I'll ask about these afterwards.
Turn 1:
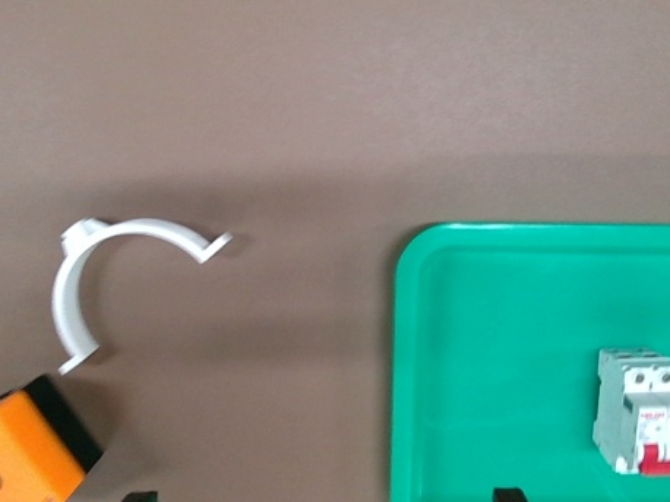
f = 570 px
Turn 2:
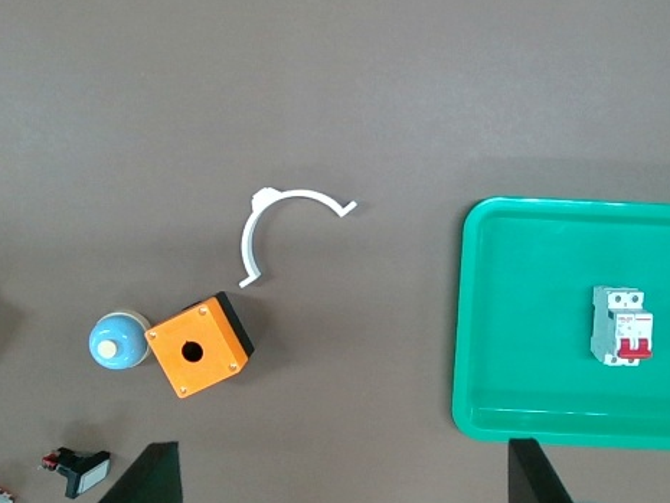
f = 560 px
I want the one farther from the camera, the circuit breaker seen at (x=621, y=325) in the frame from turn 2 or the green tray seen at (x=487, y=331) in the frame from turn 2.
That's the green tray.

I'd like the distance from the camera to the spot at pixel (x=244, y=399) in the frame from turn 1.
It's roughly 16.3 inches from the lens.

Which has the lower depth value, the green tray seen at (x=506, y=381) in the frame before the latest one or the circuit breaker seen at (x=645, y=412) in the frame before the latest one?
I'd say the circuit breaker.

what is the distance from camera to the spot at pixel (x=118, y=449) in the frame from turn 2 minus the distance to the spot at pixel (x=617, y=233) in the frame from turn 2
3.8 inches more distance.

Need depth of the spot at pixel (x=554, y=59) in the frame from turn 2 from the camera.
The depth is 21.6 inches.

